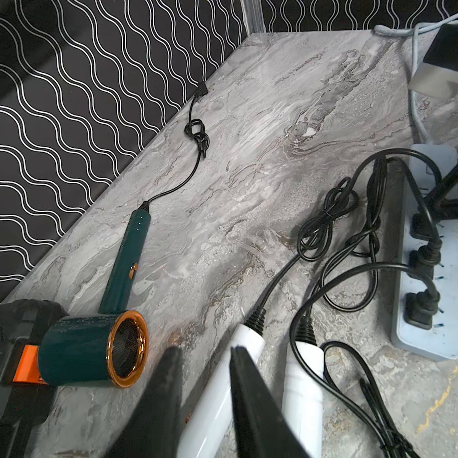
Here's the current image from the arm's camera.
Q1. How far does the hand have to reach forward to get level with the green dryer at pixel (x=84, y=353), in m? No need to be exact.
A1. For the fingertips to be even with the green dryer at pixel (x=84, y=353), the arm must advance 0.12 m.

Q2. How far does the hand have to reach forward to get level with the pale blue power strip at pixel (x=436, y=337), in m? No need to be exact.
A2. For the fingertips to be even with the pale blue power strip at pixel (x=436, y=337), the arm must advance 0.09 m.

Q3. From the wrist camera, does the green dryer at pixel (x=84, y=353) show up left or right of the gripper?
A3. With respect to the fingers, the green dryer at pixel (x=84, y=353) is located on the left.

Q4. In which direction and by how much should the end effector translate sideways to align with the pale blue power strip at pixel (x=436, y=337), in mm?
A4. The lateral shift required before the jaws line up with the pale blue power strip at pixel (x=436, y=337) is 197 mm right.

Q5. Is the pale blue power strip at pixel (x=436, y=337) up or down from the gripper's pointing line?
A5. In the gripper's frame, the vertical direction toward the pale blue power strip at pixel (x=436, y=337) is down.

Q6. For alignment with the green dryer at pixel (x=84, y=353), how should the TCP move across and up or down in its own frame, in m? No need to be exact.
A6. The in-plane displacement from the gripper axis to the green dryer at pixel (x=84, y=353) amounts to 0.13 m left and 0.16 m down.

